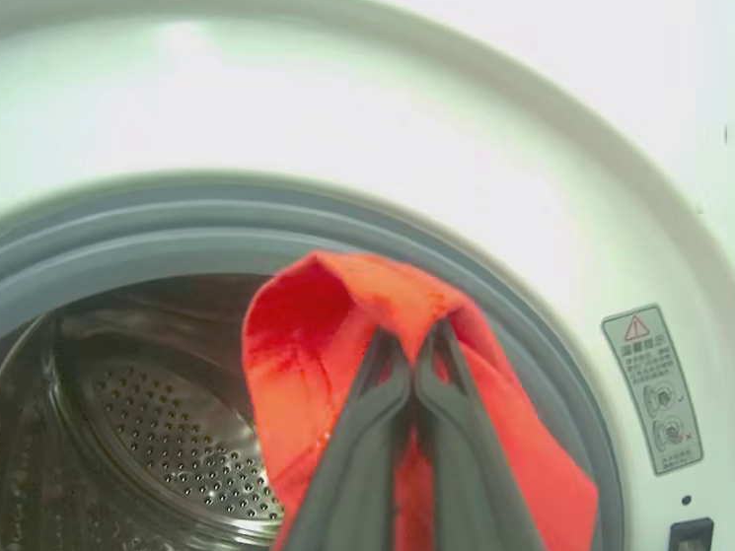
What is the distance between the camera and the surface at (x=583, y=185)? (in centimetres) A rough figure will do. Number only. -> 17
What is the distance between the camera and the surface at (x=146, y=28)? (in centimetres) A rough figure will do. Number only. -> 16
What is the distance between the camera and the surface at (x=621, y=363)? (in centimetres) A rough figure will do. Number only. -> 19
What is the distance between the camera and the surface at (x=680, y=15)? (in centimetres) A rough figure will do. Number only. -> 15
What is the distance between the camera and the surface at (x=512, y=105)? (in centimetres) A rough figure will do. Number only. -> 17
What is the distance between the camera and the surface at (x=307, y=196)? (in centimetres) A rough figure will do. Number only. -> 17
distance from camera to the surface at (x=698, y=91)? (in centimetres) A rough figure will do. Number only. -> 16
